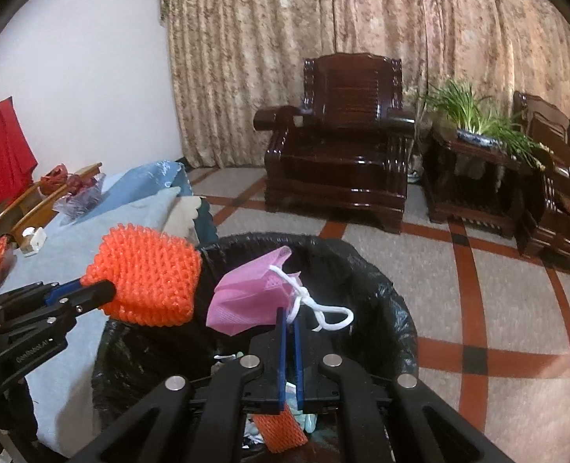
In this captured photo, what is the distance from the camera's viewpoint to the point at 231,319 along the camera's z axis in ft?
0.449

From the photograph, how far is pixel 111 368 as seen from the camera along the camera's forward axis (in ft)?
0.587

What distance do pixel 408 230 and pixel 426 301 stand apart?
0.488 meters

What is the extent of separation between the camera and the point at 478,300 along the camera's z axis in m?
0.726

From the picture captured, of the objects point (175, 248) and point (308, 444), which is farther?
point (308, 444)

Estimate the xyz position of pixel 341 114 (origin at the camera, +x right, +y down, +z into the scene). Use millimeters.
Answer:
(384, -821, 1513)

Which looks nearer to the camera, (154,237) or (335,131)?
(154,237)

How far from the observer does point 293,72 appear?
165.9cm

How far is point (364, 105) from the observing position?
56.05 inches

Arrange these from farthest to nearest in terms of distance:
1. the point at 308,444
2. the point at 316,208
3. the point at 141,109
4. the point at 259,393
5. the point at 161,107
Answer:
the point at 161,107, the point at 141,109, the point at 316,208, the point at 308,444, the point at 259,393

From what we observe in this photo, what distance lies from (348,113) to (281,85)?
0.705m

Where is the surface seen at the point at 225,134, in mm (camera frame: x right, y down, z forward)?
(-590, -977, 2215)

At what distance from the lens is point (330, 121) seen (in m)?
1.545

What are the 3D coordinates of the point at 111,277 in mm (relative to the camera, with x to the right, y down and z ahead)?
(-135, 32, 150)

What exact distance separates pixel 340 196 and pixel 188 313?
1.130 m

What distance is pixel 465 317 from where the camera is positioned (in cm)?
68.1

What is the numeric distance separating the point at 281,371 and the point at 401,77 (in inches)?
67.32

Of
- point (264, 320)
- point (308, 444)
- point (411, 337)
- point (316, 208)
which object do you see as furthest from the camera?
point (316, 208)

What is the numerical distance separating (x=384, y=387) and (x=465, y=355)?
0.832 m

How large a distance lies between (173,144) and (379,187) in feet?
7.366

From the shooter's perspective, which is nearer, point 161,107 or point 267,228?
point 267,228

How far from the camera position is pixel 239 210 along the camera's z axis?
1.551 m

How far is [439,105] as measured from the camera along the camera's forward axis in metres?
1.087
